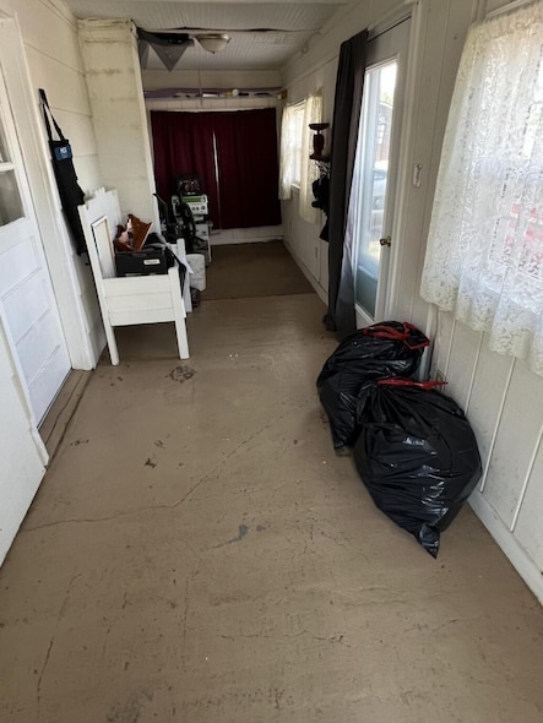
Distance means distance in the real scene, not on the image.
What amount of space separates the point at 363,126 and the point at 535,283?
1.97 metres

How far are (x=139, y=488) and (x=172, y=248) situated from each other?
217cm

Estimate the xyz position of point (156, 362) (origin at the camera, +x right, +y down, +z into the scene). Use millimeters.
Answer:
(-827, -10, 2992)

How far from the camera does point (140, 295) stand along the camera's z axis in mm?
2781

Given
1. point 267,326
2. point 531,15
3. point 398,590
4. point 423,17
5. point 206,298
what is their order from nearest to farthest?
point 531,15 < point 398,590 < point 423,17 < point 267,326 < point 206,298

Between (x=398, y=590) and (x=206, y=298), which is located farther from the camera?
(x=206, y=298)

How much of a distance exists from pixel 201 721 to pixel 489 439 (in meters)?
1.30

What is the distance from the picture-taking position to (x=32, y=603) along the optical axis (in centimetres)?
147

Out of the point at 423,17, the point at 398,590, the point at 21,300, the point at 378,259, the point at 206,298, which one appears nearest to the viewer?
the point at 398,590

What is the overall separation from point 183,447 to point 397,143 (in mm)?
1957

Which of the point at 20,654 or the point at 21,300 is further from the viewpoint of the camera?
the point at 21,300

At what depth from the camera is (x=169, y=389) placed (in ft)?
8.75

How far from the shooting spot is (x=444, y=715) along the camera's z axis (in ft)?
4.01

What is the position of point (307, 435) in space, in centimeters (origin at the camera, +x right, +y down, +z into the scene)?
(18, 37, 225)

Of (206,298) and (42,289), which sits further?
(206,298)

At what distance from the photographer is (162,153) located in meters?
5.71

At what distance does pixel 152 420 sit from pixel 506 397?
172 cm

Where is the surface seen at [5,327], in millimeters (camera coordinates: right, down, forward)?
(-1098, -146, 1695)

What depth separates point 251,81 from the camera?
548 cm

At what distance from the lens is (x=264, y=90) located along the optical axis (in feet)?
17.9

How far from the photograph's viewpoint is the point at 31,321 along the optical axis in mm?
2295

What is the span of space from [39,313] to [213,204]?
429cm

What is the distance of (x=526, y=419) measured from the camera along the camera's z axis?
1.47 meters
